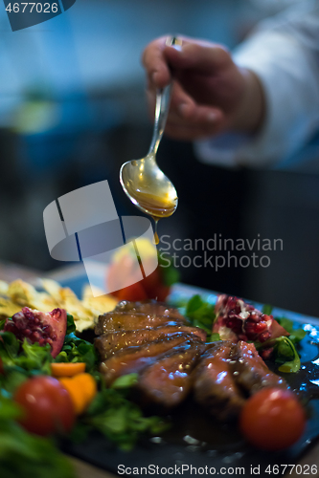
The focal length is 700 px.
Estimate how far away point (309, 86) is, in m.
0.85
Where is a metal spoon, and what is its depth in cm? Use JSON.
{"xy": [148, 171], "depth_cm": 57.6}
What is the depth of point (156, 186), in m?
0.57
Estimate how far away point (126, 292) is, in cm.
65.9
